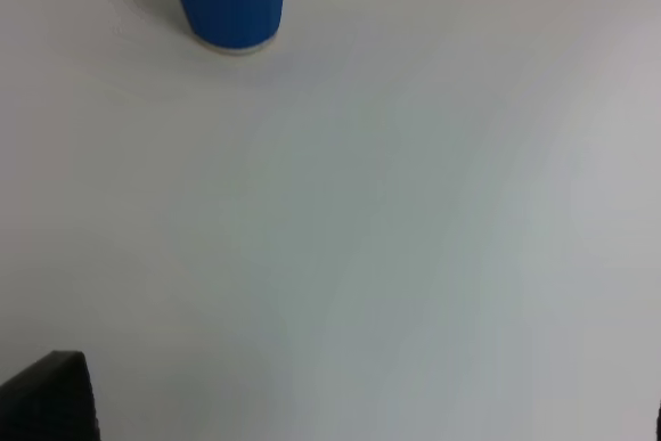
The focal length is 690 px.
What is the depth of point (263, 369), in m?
0.278
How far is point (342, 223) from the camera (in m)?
0.314
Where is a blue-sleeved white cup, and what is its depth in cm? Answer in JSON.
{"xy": [231, 0], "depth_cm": 31.1}
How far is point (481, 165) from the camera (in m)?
0.338
